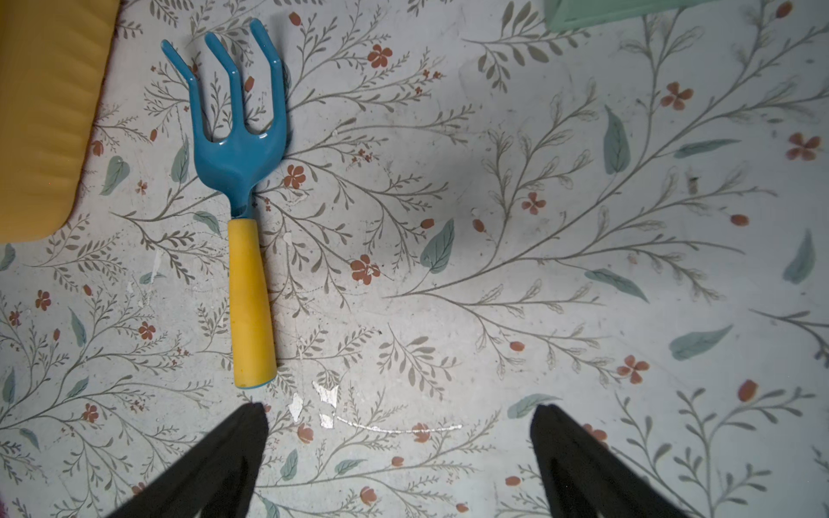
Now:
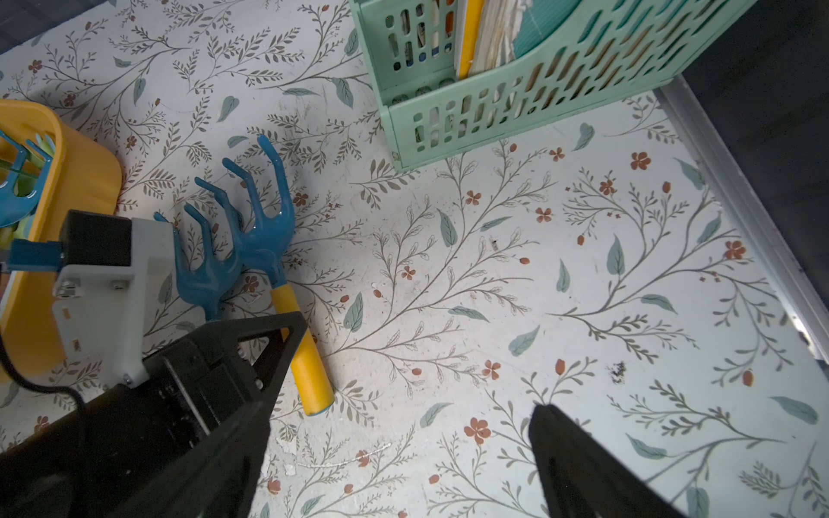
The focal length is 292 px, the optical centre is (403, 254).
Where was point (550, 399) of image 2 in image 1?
[714, 430]
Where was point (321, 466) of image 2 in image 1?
[365, 427]
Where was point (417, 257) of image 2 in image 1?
[554, 181]
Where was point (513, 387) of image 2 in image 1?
[660, 400]
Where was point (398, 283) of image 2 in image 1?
[513, 217]
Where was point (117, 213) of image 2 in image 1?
[115, 40]
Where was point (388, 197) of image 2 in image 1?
[524, 73]
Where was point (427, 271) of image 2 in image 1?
[564, 207]
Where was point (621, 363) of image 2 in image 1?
out of view
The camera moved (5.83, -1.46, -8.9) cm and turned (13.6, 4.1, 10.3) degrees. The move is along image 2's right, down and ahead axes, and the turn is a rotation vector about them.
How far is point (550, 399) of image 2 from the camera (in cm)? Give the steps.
Match in image 1: (714, 430)
Lens distortion: small, but non-square pixels can throw off triangulation
Depth by eye ≈ 24.3 cm
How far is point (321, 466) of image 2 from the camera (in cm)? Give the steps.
Match in image 1: (365, 427)
Lens distortion: small, but non-square pixels can throw off triangulation
Depth by eye ≈ 25.6 cm
